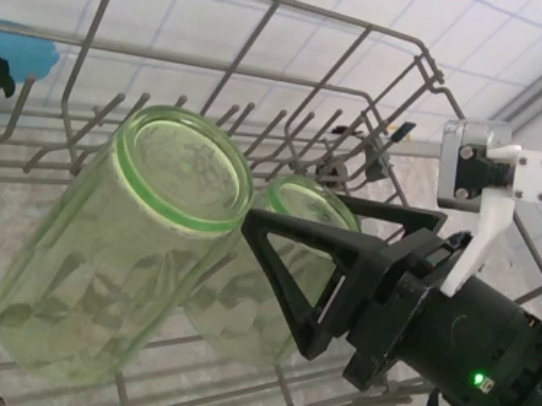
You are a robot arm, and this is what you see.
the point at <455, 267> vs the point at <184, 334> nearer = point at <455, 267>
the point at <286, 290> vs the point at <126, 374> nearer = point at <286, 290>
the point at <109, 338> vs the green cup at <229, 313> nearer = point at <109, 338>
